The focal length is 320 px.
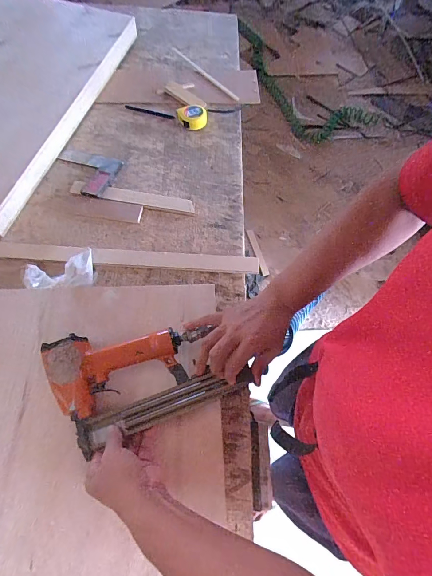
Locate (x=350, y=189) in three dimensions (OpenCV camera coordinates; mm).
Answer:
(757, -555, 1789)

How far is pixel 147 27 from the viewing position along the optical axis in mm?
921

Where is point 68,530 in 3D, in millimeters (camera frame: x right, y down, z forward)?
(-201, 331, 435)

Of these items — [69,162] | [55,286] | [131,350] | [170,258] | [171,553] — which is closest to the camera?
[171,553]

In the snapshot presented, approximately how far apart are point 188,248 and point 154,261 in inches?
3.01

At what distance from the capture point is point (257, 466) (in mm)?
545

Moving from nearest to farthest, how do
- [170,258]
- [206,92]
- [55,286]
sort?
[55,286] → [170,258] → [206,92]

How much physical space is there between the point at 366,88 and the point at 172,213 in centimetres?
202.5

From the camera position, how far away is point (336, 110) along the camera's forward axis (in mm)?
1954

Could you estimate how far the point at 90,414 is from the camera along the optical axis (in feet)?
1.510

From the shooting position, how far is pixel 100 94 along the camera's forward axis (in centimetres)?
81.9

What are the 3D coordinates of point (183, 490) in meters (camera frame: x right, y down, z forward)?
(-0.046, 0.287, 0.451)

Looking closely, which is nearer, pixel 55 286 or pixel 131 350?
pixel 131 350

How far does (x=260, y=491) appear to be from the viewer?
53.4cm

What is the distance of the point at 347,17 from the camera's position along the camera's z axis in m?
2.163

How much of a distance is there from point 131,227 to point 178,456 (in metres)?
0.451

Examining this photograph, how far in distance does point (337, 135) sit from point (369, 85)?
42.5cm

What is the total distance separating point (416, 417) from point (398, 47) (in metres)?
2.682

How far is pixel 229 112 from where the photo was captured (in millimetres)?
834

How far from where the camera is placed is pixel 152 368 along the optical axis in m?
0.533

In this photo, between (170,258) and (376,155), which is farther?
(376,155)

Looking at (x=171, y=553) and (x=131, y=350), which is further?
(x=131, y=350)

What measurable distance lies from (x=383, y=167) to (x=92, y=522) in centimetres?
210.8
